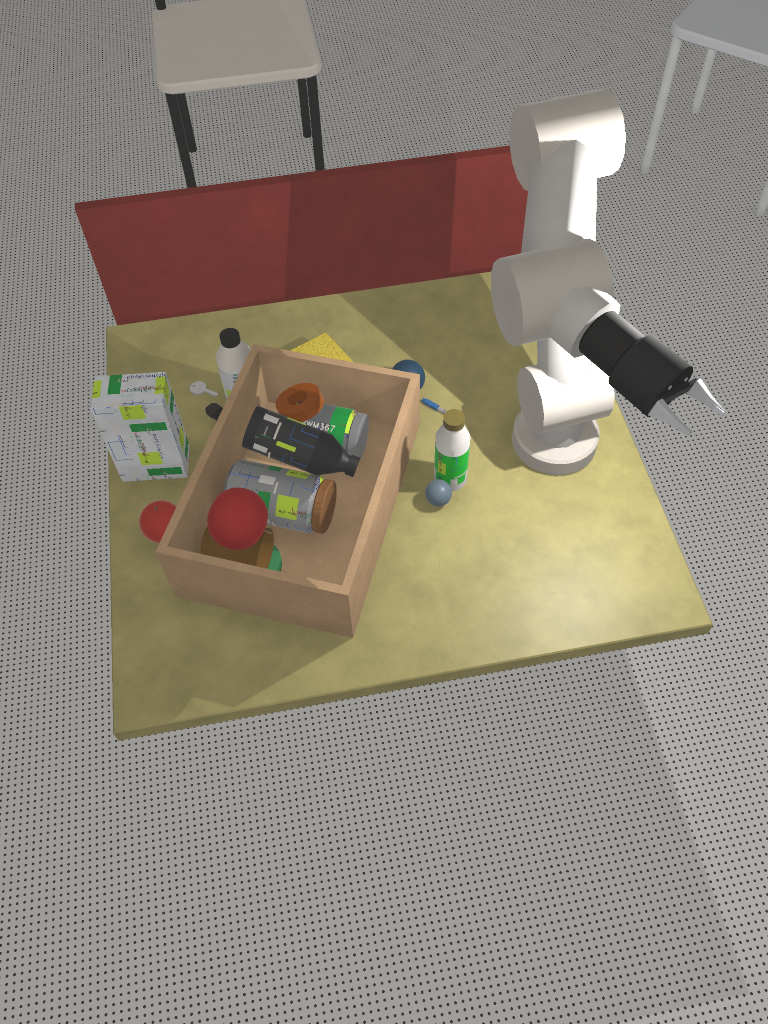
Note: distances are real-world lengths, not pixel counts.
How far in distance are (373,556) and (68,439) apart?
1.346m

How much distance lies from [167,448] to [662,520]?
2.396 ft

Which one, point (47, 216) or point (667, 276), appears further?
point (47, 216)

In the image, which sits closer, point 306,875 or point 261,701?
point 261,701

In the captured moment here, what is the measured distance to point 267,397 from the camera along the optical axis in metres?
1.459

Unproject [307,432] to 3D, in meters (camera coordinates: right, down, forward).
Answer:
(-0.106, -0.110, 1.261)

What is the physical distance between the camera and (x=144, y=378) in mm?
1275

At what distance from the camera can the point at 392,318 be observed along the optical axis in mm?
1571

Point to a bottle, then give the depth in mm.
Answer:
(452, 450), 1283 mm

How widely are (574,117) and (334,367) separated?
19.14 inches

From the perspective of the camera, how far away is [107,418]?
4.149 ft

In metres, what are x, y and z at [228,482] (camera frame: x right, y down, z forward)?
(-0.219, -0.042, 1.280)

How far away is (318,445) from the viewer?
1.256 m

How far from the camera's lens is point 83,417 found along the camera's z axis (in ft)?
7.750

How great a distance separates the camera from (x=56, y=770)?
1.844 meters

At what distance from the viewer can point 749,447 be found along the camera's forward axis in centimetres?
226.1

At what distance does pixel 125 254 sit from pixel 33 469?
84.8 centimetres

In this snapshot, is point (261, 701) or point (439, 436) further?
point (439, 436)
